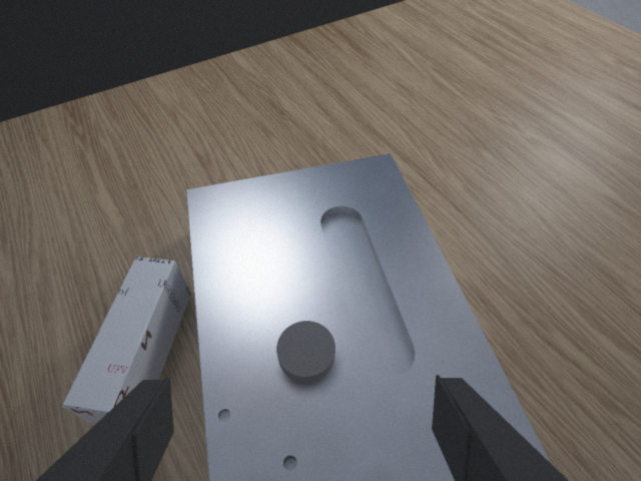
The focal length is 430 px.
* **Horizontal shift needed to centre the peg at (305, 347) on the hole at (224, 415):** 4.9 cm
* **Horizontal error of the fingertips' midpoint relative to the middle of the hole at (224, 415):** 4.7 cm
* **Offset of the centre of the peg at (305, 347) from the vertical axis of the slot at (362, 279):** 5.5 cm
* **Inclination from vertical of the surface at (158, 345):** 0°
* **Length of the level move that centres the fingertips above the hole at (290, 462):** 1.0 cm
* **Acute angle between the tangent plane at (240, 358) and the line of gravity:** 90°
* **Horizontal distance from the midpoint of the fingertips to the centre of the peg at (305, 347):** 5.1 cm
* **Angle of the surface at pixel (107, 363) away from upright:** 90°
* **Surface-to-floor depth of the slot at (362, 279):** 0.7 cm
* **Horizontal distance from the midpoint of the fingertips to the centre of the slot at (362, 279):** 10.0 cm
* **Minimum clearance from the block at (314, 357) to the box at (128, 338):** 1.0 cm
